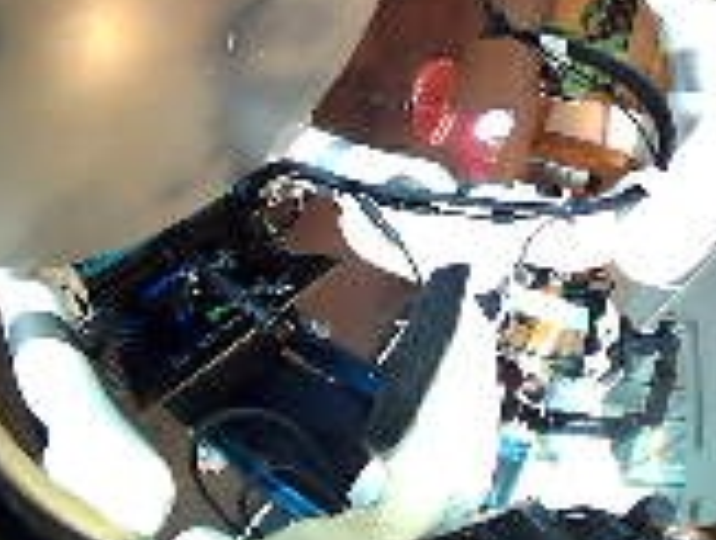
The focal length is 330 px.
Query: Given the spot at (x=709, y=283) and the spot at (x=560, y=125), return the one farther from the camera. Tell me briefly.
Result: The spot at (x=560, y=125).
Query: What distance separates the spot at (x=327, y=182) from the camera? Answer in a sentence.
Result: Its depth is about 1.2 ft.
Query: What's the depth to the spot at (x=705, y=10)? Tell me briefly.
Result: About 0.5 ft from the camera.
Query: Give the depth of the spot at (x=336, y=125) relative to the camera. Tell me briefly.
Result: About 5.4 ft.
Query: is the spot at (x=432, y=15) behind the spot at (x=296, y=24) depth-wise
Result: yep
